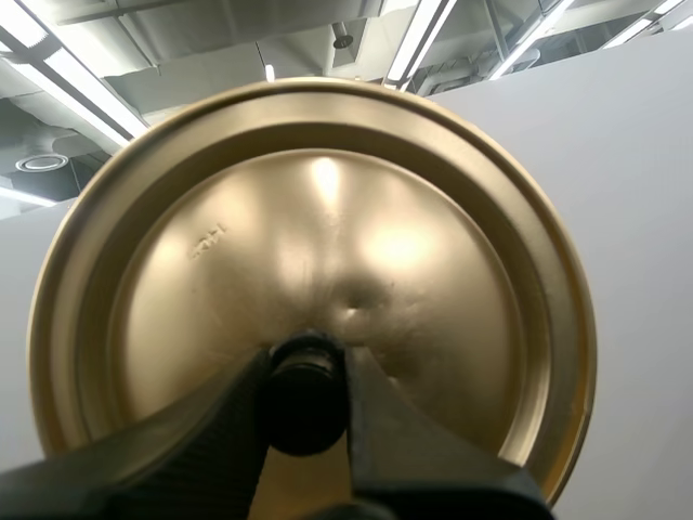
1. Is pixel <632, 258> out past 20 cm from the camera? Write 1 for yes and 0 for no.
1
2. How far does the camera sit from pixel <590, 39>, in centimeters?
Around 225.7 cm.
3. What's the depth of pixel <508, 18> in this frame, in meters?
About 1.991 m from the camera.
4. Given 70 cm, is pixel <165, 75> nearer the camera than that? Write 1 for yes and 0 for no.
0
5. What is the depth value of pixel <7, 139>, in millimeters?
That's 1644 mm.
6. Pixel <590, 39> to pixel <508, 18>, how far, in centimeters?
Somewhere around 60.8 cm.
